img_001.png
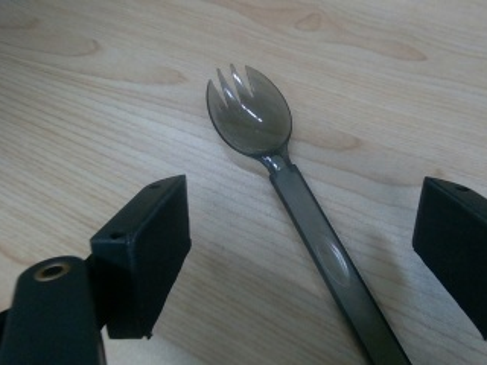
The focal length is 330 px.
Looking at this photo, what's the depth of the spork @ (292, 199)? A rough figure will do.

Approximately 12 centimeters.

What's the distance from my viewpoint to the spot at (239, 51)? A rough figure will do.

Depth: 16 centimeters.

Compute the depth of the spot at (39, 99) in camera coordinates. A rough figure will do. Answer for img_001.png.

16 centimeters.

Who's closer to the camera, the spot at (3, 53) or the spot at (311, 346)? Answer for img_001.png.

The spot at (311, 346), I think.

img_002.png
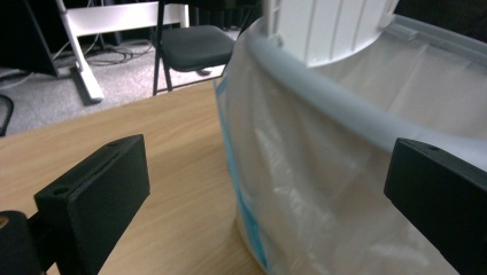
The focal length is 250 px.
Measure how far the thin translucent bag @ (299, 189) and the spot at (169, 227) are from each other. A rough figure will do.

My estimate is 23 centimeters.

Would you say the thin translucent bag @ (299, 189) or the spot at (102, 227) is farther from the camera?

The thin translucent bag @ (299, 189) sits farther back.

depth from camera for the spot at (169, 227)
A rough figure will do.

Roughly 32 centimeters.

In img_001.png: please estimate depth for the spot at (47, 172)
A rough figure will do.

It's about 14 centimeters away.

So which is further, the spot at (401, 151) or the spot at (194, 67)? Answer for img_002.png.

That would be the spot at (194, 67).

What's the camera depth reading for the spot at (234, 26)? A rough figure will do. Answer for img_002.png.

Estimated at 213 centimeters.

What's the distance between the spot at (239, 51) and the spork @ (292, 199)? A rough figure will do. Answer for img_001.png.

About 8 centimeters apart.

